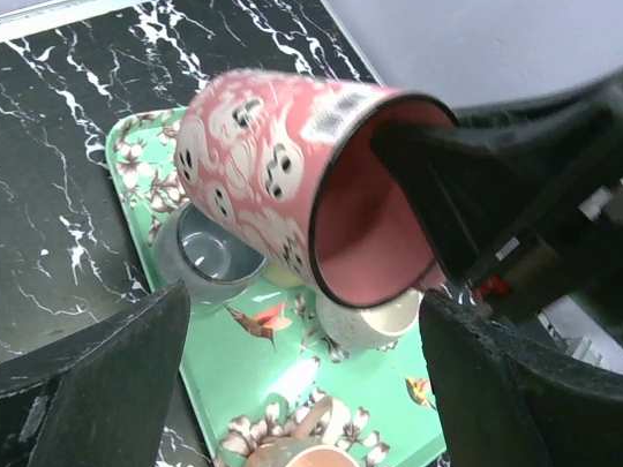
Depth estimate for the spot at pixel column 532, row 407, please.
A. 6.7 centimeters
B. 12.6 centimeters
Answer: A.
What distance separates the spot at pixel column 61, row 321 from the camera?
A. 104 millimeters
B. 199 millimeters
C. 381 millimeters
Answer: C.
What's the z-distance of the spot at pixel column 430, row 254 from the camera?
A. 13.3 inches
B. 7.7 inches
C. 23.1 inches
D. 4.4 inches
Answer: B.
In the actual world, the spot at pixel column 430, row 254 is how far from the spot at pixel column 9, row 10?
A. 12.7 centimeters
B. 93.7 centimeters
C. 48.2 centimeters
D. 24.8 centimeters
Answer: C.
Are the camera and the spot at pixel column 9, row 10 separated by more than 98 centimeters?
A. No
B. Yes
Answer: A.
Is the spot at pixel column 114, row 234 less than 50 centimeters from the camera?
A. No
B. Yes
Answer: B.
